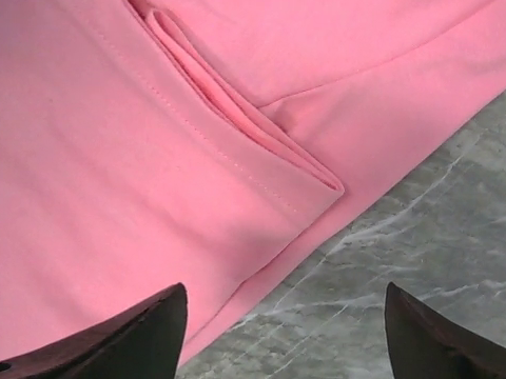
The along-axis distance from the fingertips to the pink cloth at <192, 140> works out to 2.2 inches.
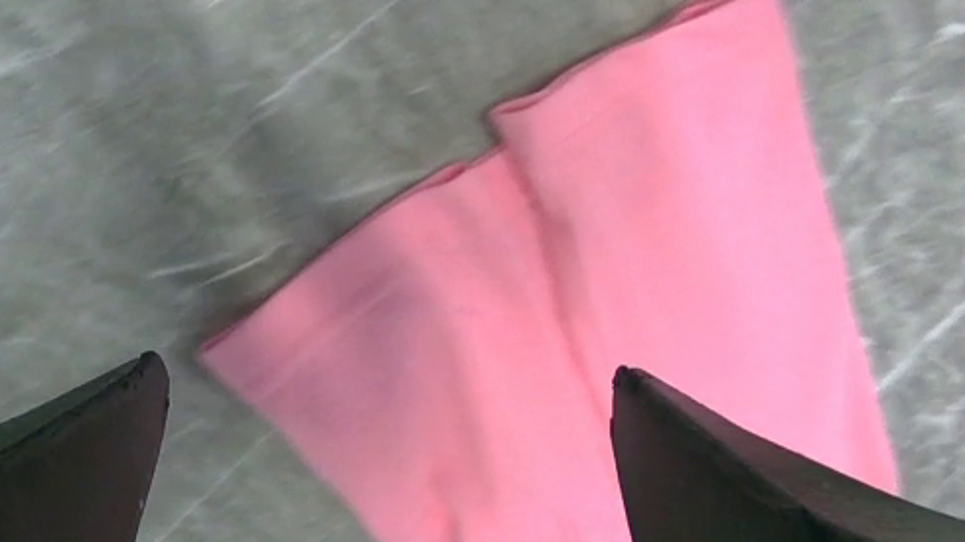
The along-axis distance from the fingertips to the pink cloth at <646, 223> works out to 4.5 inches.
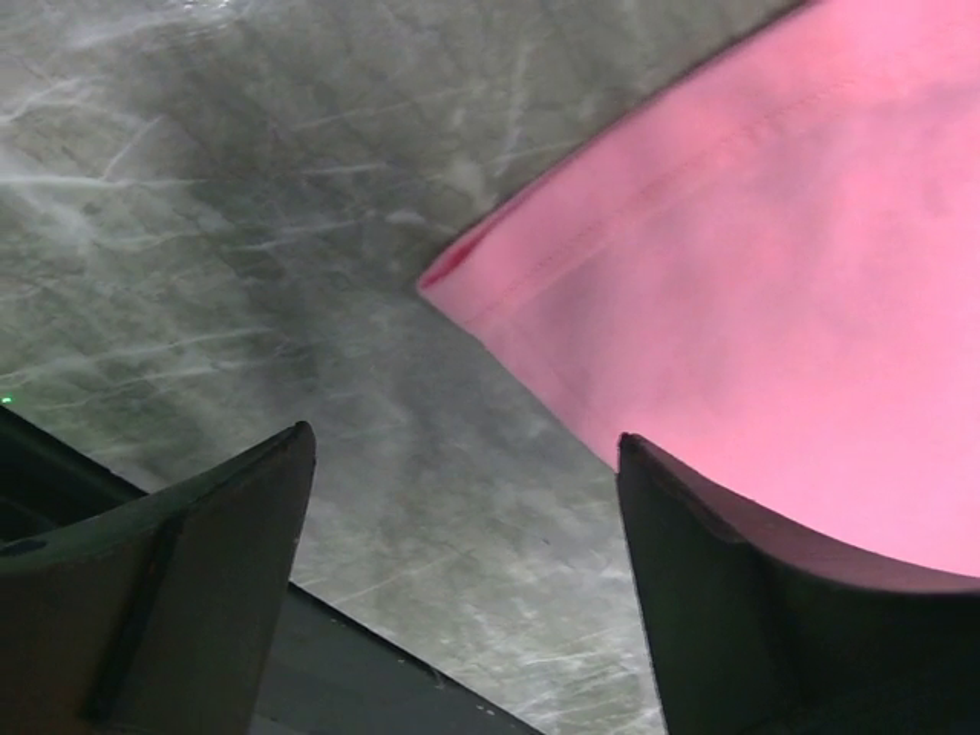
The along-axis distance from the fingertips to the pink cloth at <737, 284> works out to 1.5 inches.
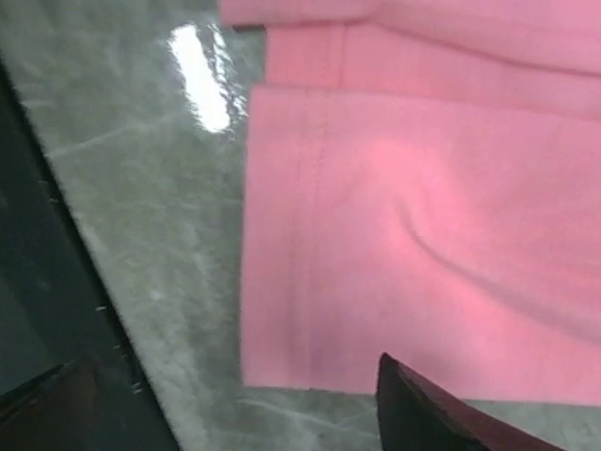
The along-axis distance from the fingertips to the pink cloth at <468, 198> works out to 2.0 inches.
